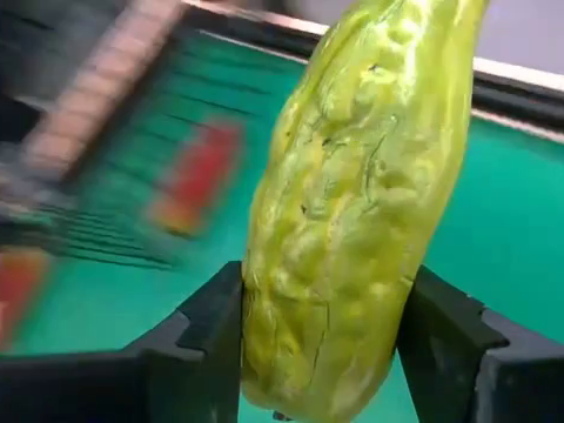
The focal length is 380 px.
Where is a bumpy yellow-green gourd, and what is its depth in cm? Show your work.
Position in the image: (353, 192)
Edge pixels: (267, 168), (435, 224)
Span in the image = √((435 − 267)² + (224 − 168)²) = 177 px
Actual span ≈ 4.1 cm
Distance from the camera = focal length × actual span ÷ span in the image = 380 × 4.1 ÷ 177 = 8.8 cm
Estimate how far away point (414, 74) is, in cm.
8.2
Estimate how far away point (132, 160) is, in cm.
46.2
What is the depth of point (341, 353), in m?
0.09
